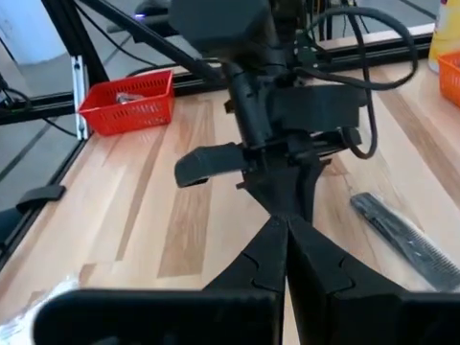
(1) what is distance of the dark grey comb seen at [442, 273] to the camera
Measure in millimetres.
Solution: 267 mm
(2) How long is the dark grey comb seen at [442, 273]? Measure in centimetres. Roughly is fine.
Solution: 12 cm
